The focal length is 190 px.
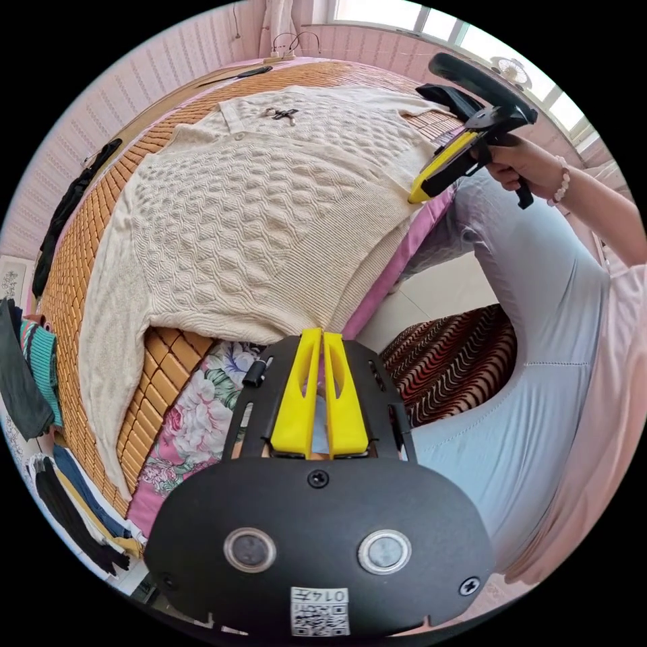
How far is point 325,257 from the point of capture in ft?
0.648

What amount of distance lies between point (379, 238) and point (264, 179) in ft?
0.568

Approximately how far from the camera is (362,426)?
6.7 cm

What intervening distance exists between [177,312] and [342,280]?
188 mm

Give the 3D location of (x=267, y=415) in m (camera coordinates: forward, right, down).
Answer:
(0.069, -0.023, 0.034)

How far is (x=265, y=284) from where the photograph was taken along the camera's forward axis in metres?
0.189

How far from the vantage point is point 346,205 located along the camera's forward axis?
20.2 centimetres

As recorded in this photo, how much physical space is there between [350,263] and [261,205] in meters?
0.132

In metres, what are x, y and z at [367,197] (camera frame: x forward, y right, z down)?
(0.204, 0.054, -0.170)

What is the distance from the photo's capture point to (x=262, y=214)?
194 mm

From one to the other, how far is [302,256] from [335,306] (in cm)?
6.5

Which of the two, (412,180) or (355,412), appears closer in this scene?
(355,412)

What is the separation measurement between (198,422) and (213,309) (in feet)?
0.435

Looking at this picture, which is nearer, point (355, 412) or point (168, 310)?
point (355, 412)

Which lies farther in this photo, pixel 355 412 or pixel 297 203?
pixel 297 203

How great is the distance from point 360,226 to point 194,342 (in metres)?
0.235

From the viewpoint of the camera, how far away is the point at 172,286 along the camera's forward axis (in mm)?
178

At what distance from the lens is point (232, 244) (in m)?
0.189

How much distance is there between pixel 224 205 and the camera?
0.635 ft

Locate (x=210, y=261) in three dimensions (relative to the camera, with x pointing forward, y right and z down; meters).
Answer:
(0.185, -0.131, -0.078)

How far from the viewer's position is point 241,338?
180mm
